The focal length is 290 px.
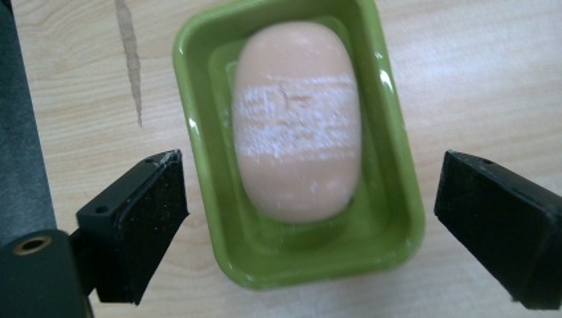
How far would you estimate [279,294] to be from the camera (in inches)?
6.29

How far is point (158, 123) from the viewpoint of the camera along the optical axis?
0.171m

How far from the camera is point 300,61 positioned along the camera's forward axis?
12.0cm

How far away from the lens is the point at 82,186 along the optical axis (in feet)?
0.592

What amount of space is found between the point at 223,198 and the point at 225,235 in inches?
0.67

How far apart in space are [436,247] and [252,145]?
0.108m

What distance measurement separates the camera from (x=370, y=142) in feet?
0.461

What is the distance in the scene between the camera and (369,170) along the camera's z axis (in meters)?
0.143

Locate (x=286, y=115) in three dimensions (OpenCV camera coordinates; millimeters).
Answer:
(2, -18, 119)

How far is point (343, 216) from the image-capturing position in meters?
0.146

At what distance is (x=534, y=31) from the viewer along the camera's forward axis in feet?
0.461

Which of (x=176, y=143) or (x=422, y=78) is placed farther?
(x=176, y=143)

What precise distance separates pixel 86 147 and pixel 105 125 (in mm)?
19

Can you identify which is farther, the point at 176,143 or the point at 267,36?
the point at 176,143

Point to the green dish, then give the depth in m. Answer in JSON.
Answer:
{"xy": [400, 192], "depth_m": 0.122}

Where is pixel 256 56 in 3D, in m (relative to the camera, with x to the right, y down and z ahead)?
(-0.011, -0.045, 0.125)

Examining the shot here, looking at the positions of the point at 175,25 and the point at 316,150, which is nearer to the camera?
the point at 316,150

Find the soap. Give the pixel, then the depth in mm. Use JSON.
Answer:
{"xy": [297, 122], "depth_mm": 118}

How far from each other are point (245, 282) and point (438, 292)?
0.100 metres
